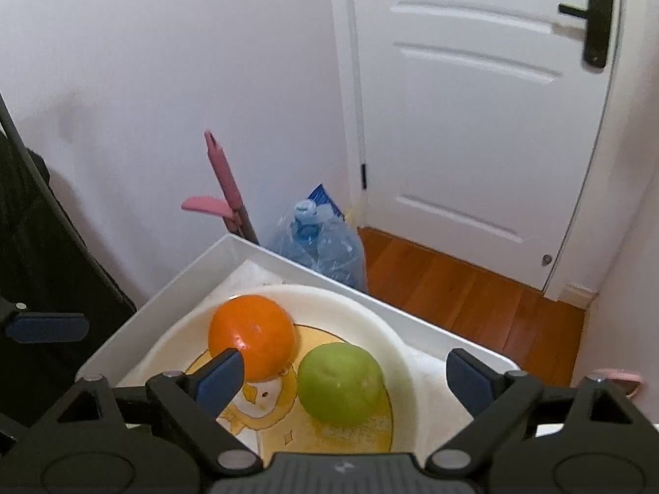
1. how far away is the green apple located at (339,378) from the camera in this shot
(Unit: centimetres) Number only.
20.2
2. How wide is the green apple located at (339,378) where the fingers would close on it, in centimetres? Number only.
5.2
